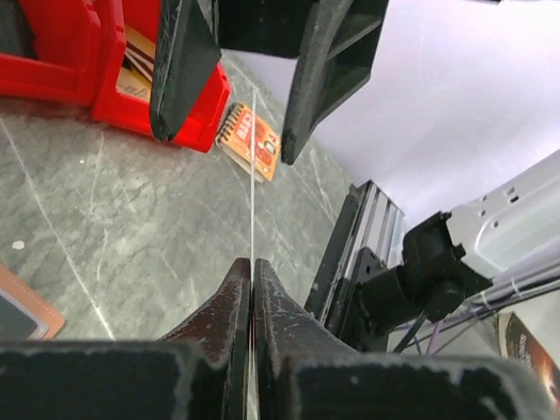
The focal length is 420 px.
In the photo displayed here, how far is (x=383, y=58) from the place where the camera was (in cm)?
64.1

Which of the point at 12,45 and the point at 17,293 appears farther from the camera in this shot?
the point at 12,45

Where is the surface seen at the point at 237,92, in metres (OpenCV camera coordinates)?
(-0.061, -0.168, 0.597)

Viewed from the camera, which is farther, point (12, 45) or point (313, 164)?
point (313, 164)

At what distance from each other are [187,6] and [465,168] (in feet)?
2.123

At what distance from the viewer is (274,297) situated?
0.104m

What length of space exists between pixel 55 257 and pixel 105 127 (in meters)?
0.148

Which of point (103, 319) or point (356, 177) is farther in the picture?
point (356, 177)

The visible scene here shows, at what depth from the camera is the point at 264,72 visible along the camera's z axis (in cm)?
68.8

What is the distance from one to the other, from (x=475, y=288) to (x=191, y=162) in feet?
1.028

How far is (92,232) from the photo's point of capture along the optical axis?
1.039ft

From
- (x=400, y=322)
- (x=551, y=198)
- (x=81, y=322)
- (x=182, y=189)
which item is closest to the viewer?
(x=81, y=322)

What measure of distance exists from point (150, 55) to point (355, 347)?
1.284 feet

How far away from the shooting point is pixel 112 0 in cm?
36.0

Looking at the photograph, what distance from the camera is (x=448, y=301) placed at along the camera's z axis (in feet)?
1.388

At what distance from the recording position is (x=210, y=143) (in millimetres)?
422

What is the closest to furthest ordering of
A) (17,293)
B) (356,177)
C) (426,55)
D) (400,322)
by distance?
(17,293) < (400,322) < (426,55) < (356,177)

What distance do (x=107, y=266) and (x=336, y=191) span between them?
1.313ft

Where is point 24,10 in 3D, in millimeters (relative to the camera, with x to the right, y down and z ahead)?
(-242, -189, 381)

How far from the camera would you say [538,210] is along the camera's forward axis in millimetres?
353

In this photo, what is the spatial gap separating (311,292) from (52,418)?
1.472ft

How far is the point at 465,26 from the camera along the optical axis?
587mm

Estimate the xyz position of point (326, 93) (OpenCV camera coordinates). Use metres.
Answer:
(0.018, -0.045, 0.165)
